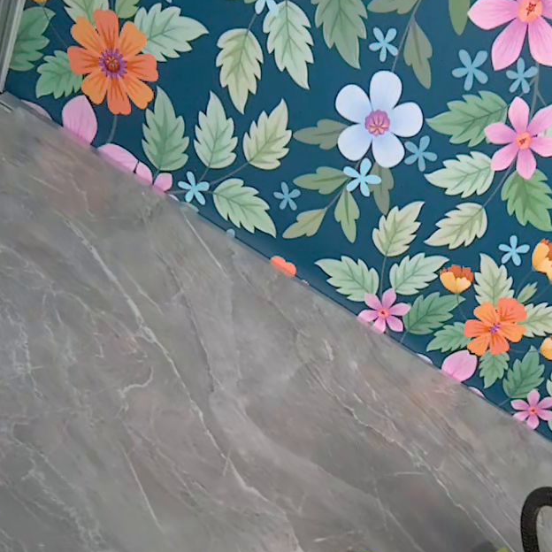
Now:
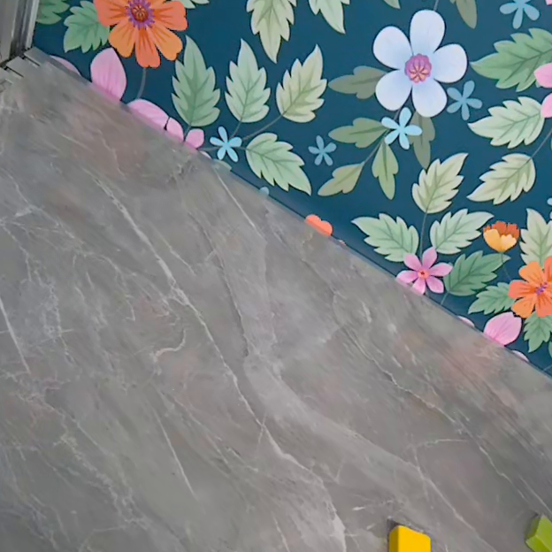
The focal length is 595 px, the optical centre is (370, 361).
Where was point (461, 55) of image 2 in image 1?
[417, 112]
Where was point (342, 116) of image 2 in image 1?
[306, 164]
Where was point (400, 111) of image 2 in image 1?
[361, 162]
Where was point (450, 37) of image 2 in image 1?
[407, 96]
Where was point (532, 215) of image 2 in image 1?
[485, 259]
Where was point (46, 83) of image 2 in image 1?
[18, 127]
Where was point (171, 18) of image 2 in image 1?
[143, 69]
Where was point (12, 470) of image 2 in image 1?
out of view
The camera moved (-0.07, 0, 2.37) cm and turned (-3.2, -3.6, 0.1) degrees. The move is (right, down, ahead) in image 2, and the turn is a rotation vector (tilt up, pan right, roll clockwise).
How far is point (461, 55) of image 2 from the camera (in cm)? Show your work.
Match in image 1: (417, 112)
Lens distortion: small, but non-square pixels can throw off triangulation
Depth by eye ≈ 53.0 cm
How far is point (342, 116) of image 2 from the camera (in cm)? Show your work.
Match in image 1: (306, 164)
Lens distortion: small, but non-square pixels can throw off triangulation
Depth by eye ≈ 56.9 cm
